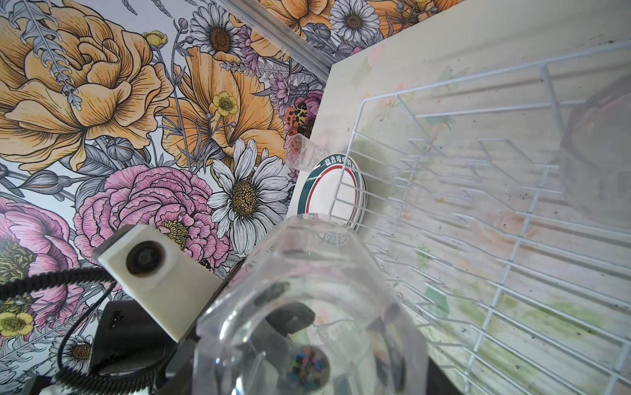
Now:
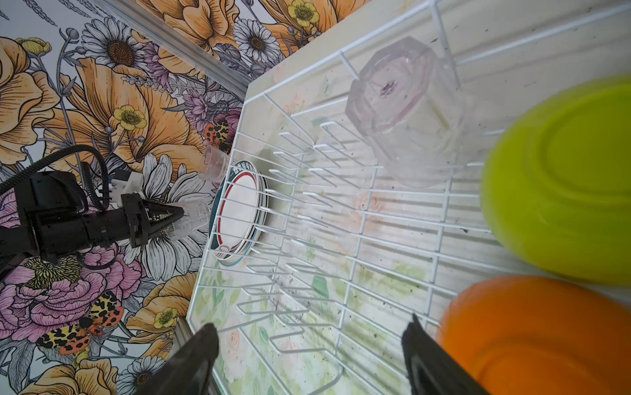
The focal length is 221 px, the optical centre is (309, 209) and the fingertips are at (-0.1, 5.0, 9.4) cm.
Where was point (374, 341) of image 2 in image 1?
[516, 372]
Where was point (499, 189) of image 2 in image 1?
out of view
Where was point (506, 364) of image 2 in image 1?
out of view
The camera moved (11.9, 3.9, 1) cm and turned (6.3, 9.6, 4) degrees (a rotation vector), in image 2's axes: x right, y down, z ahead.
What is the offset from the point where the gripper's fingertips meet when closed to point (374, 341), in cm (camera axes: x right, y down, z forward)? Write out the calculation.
In image 1: (516, 372)
Lens distortion: small
Without the rotation = (516, 372) rotated by (-6.3, -9.6, -4) degrees = (479, 373)
Parallax in x = 479 - 374 = 105 px
Pixels from centre = 479 - 309 = 170 px
Depth = (focal length * move right - pixels from centre * move ahead) / parallax = (221 * 11.9 - 170 * 1) / 105 = (2629.9 - 170) / 105 = 2459.9 / 105 = 23.4 cm
Right of the camera ~ 6.9 cm
Down from the camera ~ 13.1 cm
From the fingertips = (right, down, depth) - fingertips = (6.9, 13.1, 23.4) - (-0.1, 5.0, 9.4) = (7.0, 8.1, 14.0) cm
Would the fingertips close on that exact spot? no
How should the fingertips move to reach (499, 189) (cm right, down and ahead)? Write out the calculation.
In image 1: out of view, so can't triangulate
Depth ~ 13.7 cm
Right of the camera = (x - centre x) * depth / focal length = (499 - 309) * 13.7 / 221 = 11.8 cm
Down from the camera = (y - centre y) * depth / focal length = (189 - 209) * 13.7 / 221 = -1.2 cm
From the fingertips = (right, down, depth) - fingertips = (11.8, -1.2, 13.7) - (-0.1, 5.0, 9.4) = (11.9, -6.2, 4.3) cm
Would the fingertips close on that exact spot? no
